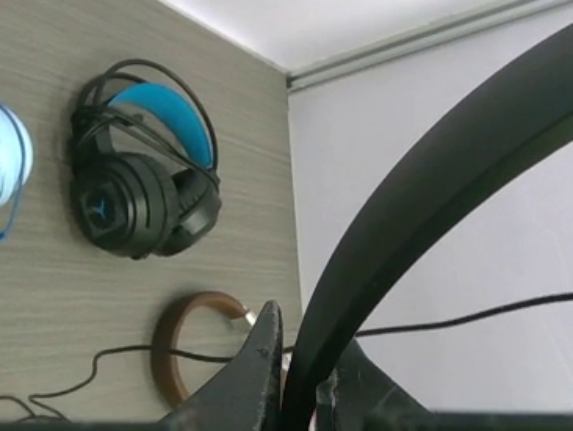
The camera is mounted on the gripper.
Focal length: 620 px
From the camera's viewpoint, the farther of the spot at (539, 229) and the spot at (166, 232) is the spot at (539, 229).
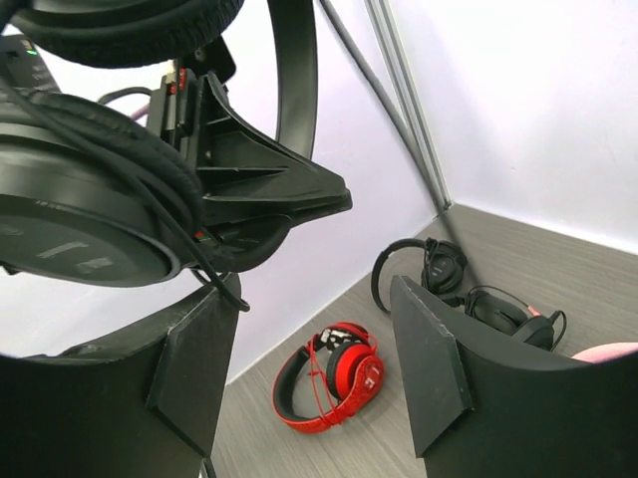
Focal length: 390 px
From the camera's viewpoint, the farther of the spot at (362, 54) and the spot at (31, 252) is the spot at (362, 54).
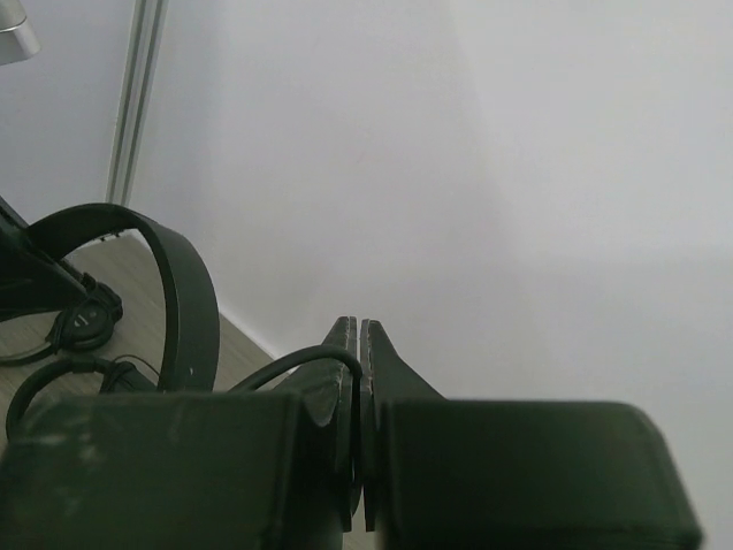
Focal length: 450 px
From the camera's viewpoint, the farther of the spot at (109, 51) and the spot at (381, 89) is the spot at (109, 51).
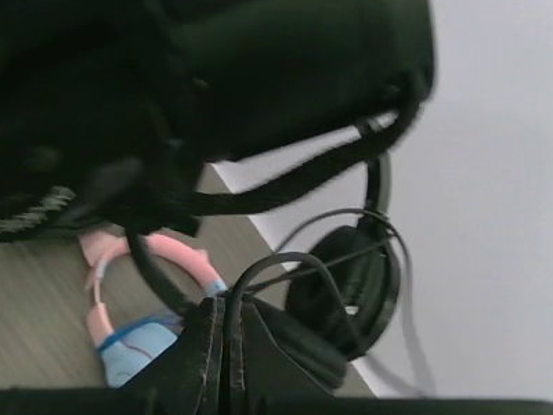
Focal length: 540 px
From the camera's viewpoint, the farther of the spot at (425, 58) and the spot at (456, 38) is the spot at (456, 38).
